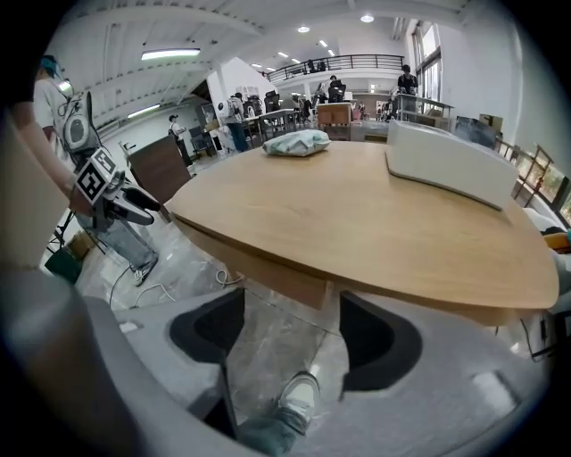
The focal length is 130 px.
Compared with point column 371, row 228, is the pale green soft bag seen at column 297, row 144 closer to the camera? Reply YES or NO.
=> NO.
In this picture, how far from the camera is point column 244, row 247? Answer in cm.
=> 14.2 cm.
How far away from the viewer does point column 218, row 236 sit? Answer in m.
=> 0.161 m.
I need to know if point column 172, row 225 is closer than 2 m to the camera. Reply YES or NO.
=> YES.
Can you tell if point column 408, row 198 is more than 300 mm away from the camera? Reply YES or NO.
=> NO.
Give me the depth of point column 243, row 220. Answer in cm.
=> 16.1 cm.
